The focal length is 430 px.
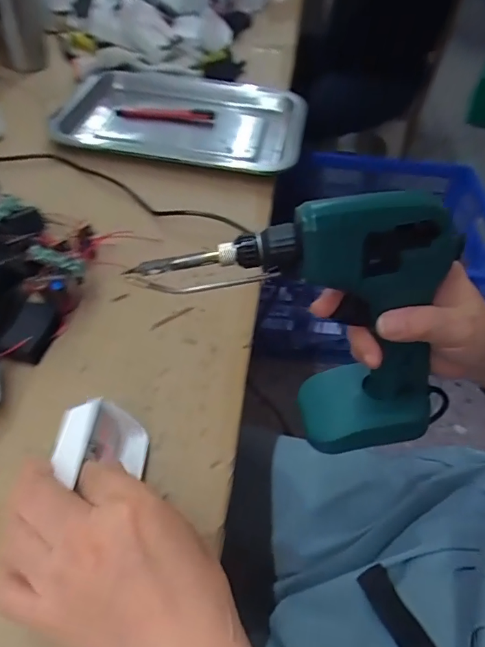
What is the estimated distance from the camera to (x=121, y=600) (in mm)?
184

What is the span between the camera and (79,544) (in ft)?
0.622

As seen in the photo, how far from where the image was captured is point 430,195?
1.371 meters

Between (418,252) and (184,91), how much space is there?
1.739ft

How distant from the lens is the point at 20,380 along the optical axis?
1.088 ft

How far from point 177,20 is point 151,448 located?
2.592 feet

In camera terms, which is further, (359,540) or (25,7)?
(25,7)

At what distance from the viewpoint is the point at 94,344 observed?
35.7 centimetres

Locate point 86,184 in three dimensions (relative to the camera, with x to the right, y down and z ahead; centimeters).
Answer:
(-17.8, -15.8, 49.3)

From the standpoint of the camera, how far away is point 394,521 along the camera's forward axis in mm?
425

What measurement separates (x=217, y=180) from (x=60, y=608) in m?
0.438

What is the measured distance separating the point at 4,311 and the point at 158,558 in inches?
9.60

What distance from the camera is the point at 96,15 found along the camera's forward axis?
28.04 inches

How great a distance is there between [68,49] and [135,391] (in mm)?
661

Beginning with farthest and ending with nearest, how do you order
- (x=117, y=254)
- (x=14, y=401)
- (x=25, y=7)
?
(x=25, y=7) → (x=117, y=254) → (x=14, y=401)

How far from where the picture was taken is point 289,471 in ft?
1.633

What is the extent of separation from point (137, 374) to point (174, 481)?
0.093 m

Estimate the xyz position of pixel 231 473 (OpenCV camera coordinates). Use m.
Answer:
(-0.008, 0.102, 0.296)

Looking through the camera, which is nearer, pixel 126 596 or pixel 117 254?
pixel 126 596

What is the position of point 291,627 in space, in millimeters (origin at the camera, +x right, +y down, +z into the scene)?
(46, 282, 404)

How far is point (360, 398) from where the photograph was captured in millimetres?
319

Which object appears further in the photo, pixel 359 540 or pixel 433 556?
pixel 359 540

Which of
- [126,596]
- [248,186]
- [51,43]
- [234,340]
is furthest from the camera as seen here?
[51,43]
